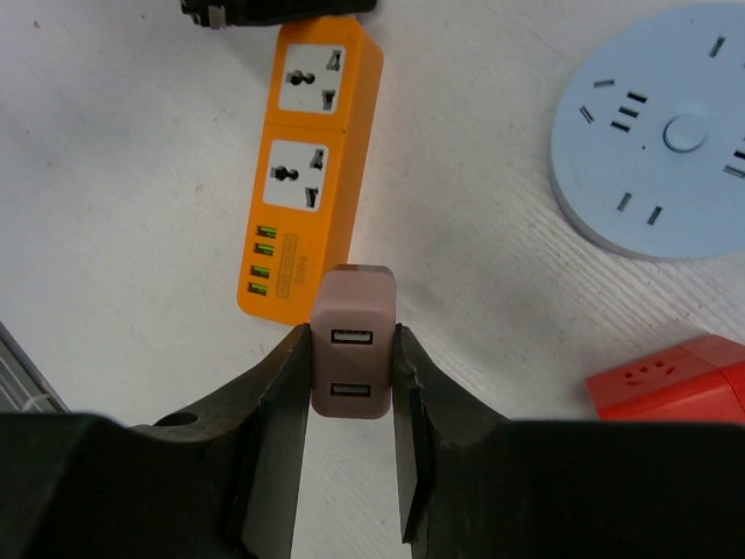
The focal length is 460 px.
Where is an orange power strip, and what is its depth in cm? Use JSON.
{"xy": [327, 61], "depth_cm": 22.1}
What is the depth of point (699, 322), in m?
0.204
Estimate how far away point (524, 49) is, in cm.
22.5
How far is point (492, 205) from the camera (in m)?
0.233
